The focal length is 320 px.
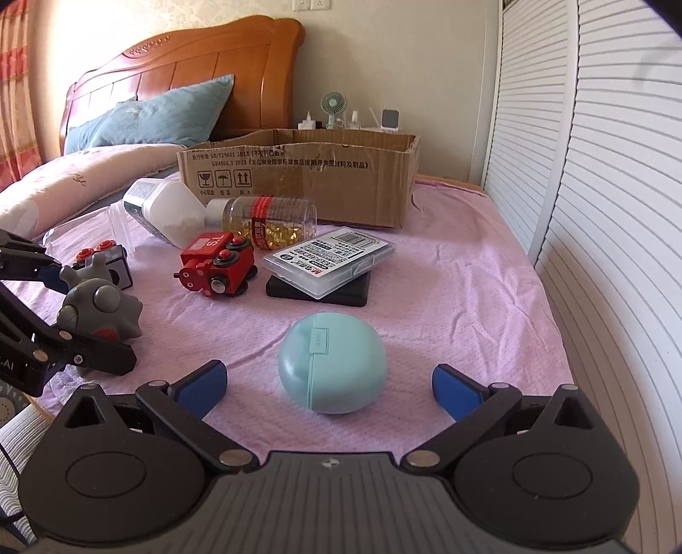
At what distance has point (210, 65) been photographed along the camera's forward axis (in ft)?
3.564

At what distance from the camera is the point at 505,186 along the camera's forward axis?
3.040ft

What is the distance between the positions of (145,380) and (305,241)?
0.149 meters

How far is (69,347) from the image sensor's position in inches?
4.82

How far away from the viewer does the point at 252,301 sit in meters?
0.207

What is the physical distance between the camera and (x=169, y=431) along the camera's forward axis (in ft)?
0.213

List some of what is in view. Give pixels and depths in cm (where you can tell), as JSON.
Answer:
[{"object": "teal oval case", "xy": [333, 367], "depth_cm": 12.1}, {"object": "white container", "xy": [166, 209], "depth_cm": 23.4}, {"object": "cardboard box", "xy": [299, 179], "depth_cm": 28.9}, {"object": "capsule bottle", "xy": [273, 222], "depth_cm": 24.1}, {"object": "clear plastic box", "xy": [328, 266]}, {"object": "red toy train", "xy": [218, 266], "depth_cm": 19.6}]

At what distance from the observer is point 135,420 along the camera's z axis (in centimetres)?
7.5

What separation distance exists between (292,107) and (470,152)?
0.817 meters

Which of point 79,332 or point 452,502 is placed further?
point 79,332

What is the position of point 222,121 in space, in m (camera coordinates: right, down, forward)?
(-0.472, -0.744, 1.177)

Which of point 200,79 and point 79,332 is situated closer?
point 79,332

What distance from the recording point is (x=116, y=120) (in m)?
1.022

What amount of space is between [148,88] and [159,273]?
1619mm

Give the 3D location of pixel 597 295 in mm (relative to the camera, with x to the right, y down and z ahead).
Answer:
(396, 4, 350)

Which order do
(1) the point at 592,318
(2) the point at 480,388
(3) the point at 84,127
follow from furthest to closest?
(3) the point at 84,127 > (1) the point at 592,318 > (2) the point at 480,388

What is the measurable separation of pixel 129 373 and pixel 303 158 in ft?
0.752

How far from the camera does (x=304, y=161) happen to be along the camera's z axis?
27.7 cm
